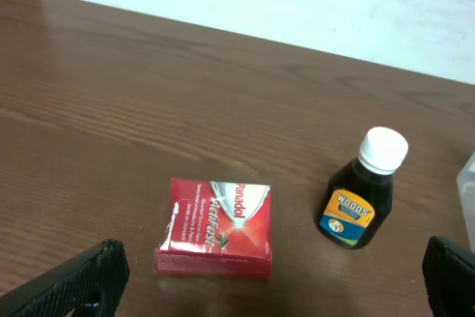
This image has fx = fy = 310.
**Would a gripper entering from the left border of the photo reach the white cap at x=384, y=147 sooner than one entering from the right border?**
no

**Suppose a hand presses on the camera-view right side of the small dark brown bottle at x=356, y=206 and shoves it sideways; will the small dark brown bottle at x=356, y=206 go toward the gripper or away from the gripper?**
toward the gripper

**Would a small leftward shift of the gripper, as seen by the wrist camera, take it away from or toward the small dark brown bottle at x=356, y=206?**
away from

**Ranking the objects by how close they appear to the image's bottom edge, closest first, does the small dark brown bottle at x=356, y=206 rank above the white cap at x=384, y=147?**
yes

